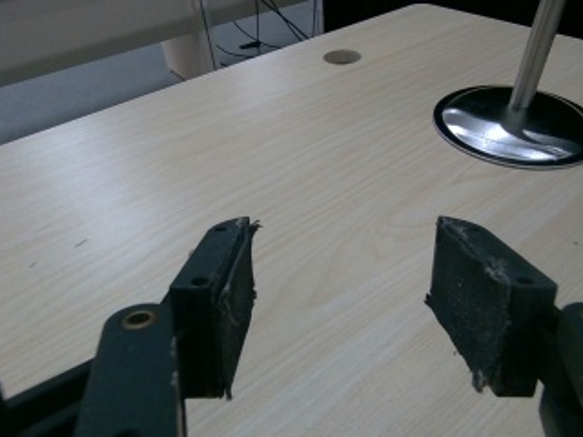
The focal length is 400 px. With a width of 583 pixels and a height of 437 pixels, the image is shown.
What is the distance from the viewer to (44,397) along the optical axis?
0.062 m

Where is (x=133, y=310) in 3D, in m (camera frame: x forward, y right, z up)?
(0.072, -0.028, -0.016)

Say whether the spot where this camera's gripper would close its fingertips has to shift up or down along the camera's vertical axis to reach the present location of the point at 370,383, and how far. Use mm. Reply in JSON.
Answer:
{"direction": "down", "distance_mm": 76}

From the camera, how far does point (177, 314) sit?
0.237 feet

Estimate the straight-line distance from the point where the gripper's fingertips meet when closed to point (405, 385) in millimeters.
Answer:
118

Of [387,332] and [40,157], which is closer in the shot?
[387,332]

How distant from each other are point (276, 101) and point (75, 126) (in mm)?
208

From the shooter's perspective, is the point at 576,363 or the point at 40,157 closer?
the point at 576,363

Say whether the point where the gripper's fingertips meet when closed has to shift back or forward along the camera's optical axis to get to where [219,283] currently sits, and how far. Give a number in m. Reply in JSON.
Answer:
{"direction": "back", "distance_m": 0.037}

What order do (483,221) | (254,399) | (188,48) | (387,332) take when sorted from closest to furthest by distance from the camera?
(254,399)
(387,332)
(483,221)
(188,48)

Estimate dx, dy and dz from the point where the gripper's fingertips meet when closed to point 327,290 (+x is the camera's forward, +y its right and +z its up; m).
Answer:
(0.126, 0.006, -0.037)

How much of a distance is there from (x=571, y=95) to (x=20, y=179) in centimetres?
52.6

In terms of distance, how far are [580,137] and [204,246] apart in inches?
14.19

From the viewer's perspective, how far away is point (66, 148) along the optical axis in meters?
0.384

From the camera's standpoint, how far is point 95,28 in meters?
1.375

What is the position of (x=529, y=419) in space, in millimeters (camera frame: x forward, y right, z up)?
(174, 109, -92)

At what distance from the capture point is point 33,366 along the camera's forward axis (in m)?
0.217

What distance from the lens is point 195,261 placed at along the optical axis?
0.265 ft

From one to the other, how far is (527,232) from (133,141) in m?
0.345

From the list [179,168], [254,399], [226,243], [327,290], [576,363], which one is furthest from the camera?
[179,168]

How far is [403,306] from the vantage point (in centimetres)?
22.4

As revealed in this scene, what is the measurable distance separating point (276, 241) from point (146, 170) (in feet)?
0.488

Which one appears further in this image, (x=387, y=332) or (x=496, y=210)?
(x=496, y=210)

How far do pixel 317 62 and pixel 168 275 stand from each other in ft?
1.128

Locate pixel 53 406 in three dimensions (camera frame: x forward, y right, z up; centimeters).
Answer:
(6.3, -3.7, -3.0)

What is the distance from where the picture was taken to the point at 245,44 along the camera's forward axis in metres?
2.082

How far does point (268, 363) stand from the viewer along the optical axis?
0.207 metres
